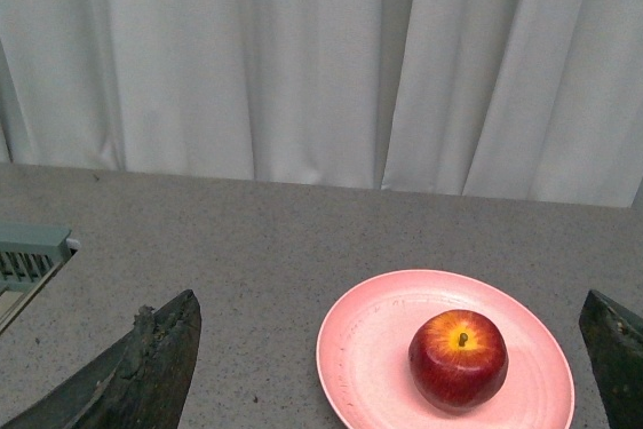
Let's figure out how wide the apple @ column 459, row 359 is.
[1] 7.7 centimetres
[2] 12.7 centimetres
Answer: 1
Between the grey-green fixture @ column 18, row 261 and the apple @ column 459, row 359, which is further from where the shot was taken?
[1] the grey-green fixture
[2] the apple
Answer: 1
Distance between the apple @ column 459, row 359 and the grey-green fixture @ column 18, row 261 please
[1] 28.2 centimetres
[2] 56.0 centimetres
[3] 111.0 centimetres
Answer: 2
